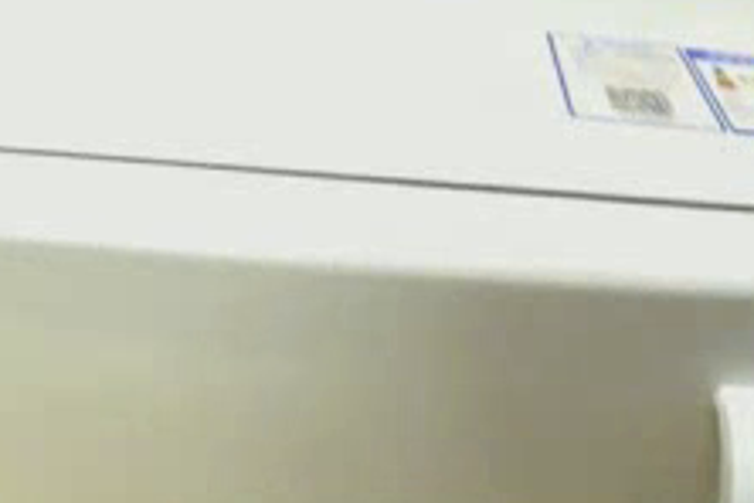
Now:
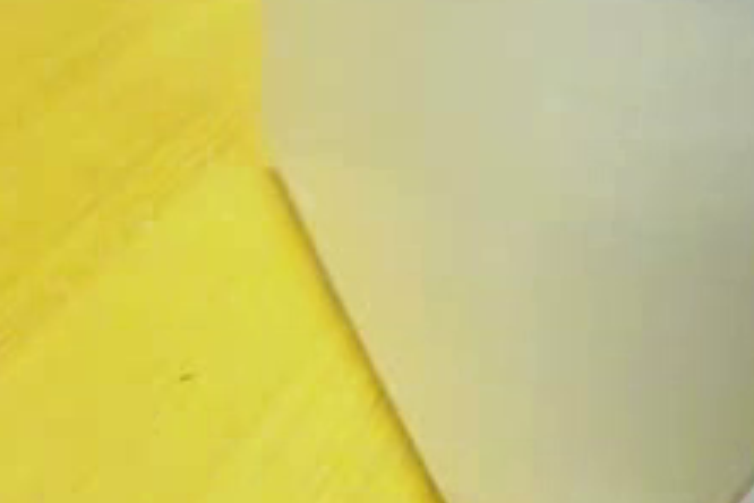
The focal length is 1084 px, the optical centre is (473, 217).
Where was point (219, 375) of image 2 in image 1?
out of view
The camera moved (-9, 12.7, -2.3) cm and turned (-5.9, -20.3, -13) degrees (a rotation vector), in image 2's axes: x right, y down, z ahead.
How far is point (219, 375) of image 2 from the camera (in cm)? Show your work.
In image 1: out of view, so can't triangulate
Estimated depth ≈ 34.2 cm
